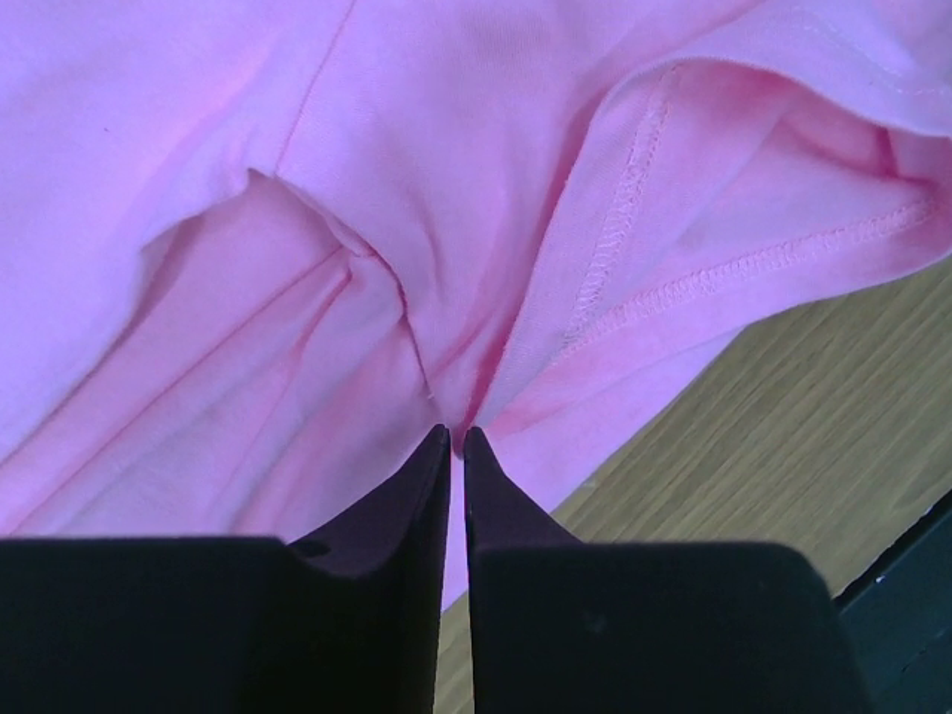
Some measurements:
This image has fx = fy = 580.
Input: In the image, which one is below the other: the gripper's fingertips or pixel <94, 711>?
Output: Pixel <94, 711> appears below the gripper's fingertips in the image.
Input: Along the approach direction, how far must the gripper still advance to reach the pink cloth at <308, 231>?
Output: The axial distance from the jaws to the pink cloth at <308, 231> is 3.2 centimetres.
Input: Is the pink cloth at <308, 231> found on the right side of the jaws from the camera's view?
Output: no
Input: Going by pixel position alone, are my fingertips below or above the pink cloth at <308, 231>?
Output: In the image, the fingertips are below the pink cloth at <308, 231>.
